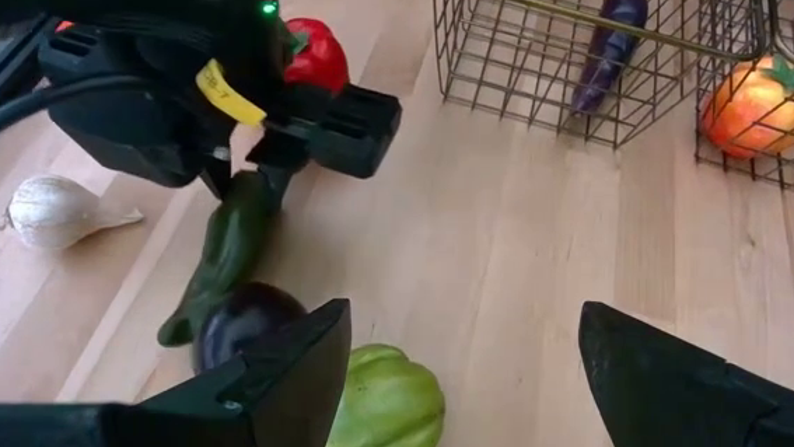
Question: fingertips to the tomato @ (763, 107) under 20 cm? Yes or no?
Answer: no

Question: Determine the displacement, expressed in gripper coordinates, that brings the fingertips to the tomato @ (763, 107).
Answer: right: 24.9 cm, up: 3.8 cm, forward: 25.6 cm

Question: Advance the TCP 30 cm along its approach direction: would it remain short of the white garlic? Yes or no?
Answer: no

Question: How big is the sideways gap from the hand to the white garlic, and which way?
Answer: left: 22.4 cm

